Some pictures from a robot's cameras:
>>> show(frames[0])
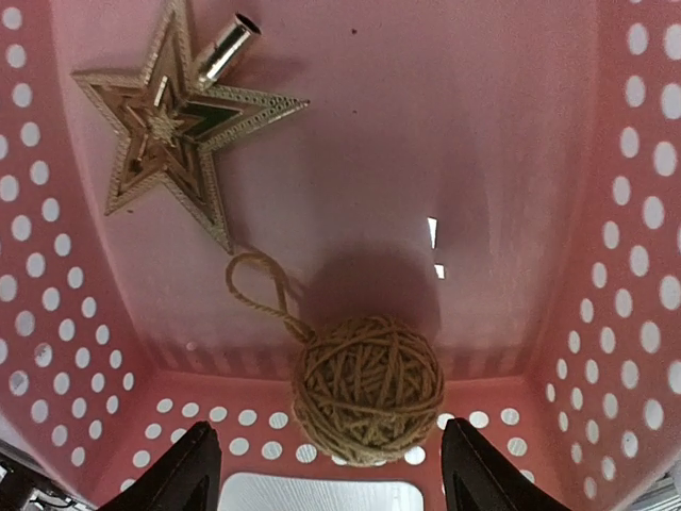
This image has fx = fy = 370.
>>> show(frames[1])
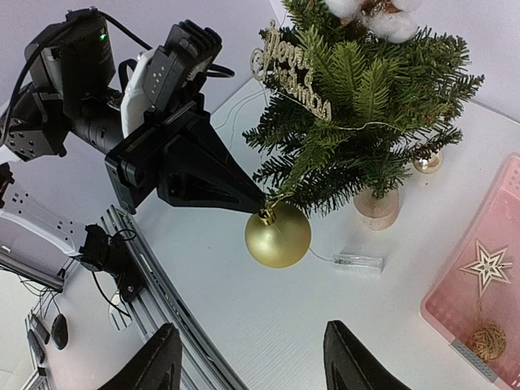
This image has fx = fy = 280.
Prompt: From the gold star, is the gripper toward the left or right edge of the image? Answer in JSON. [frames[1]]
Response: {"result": "left"}

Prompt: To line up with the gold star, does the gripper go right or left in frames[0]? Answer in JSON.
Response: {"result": "left"}

